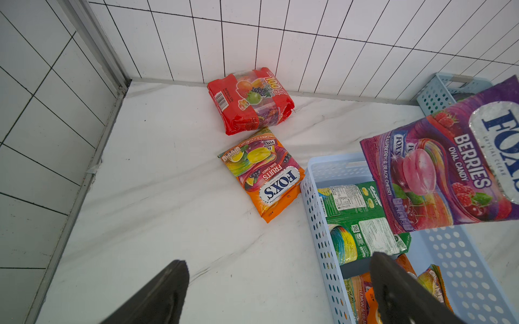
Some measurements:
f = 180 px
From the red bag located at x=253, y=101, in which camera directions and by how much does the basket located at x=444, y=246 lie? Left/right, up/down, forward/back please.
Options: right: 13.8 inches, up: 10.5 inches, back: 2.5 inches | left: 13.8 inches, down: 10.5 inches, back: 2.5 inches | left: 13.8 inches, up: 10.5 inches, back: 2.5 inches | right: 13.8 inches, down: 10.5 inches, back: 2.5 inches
right: 13.8 inches, down: 10.5 inches, back: 2.5 inches
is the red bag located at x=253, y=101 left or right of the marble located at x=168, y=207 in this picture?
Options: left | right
right
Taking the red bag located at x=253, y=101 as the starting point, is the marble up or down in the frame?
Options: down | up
down
